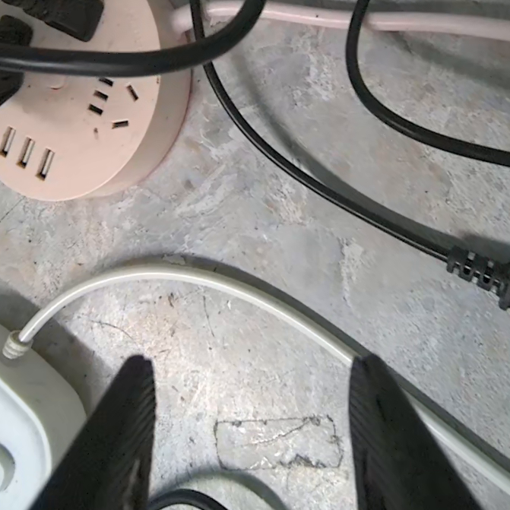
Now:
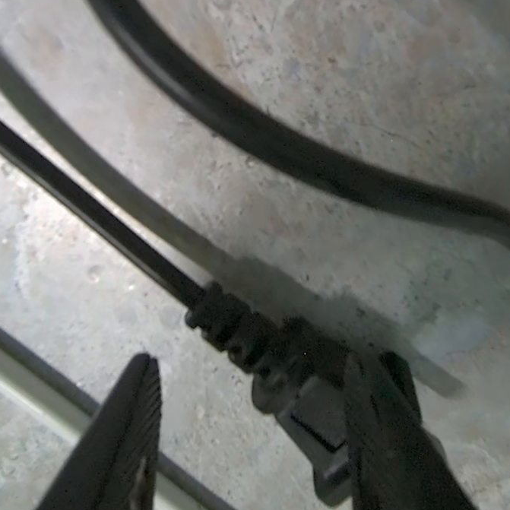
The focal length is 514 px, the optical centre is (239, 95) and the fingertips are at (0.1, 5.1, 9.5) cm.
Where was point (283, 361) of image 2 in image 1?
[505, 274]
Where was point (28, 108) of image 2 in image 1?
[340, 196]
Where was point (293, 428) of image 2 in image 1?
out of view
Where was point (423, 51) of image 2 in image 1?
out of view
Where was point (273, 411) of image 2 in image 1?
[508, 307]
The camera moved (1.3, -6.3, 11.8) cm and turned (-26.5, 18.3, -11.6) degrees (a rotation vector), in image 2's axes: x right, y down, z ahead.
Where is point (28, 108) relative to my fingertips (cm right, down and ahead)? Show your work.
In image 1: (340, 196)
Lens distortion: small, but non-square pixels can throw off triangulation
Estimated depth ~ 9.7 cm
Right of the camera = (x - centre x) * depth / focal length = (28 - 239) * 9.7 / 514 = -4.0 cm
Down from the camera = (y - centre y) * depth / focal length = (108 - 95) * 9.7 / 514 = 0.2 cm
From the fingertips = (right, down, depth) - fingertips = (-4.0, 0.2, 9.7) - (0.1, 5.1, 9.5) = (-4.1, -4.9, 0.2) cm
Between the fingers? no
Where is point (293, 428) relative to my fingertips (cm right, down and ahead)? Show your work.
In image 1: out of view, so can't triangulate
Estimated depth ~ 10.3 cm
Right of the camera ~ 1.1 cm
Down from the camera ~ 6.2 cm
From the fingertips = (right, down, depth) - fingertips = (1.1, 6.2, 10.3) - (0.1, 5.1, 9.5) = (1.0, 1.1, 0.8) cm
Between the fingers? maybe
